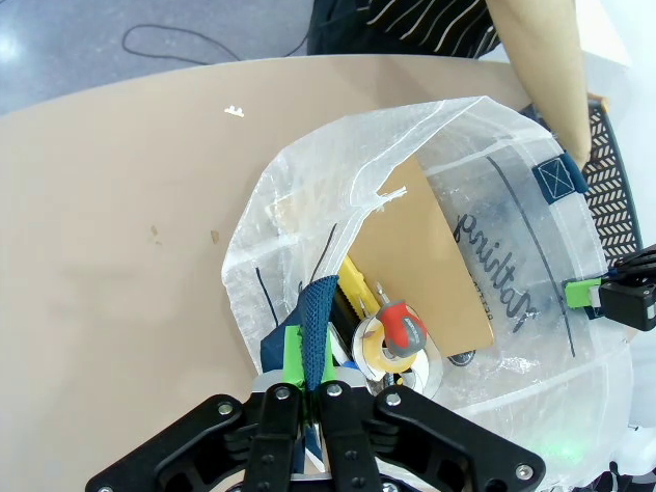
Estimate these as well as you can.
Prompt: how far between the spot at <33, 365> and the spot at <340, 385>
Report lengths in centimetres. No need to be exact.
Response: 34 centimetres.

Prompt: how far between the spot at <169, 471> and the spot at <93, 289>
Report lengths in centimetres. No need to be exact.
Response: 30 centimetres.

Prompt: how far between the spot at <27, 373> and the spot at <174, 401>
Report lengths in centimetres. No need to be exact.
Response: 16 centimetres.

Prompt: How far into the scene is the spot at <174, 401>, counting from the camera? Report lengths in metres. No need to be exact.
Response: 0.32 metres.

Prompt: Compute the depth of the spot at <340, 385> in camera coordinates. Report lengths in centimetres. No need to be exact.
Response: 11 centimetres.

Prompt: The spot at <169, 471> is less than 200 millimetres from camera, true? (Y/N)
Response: Y.

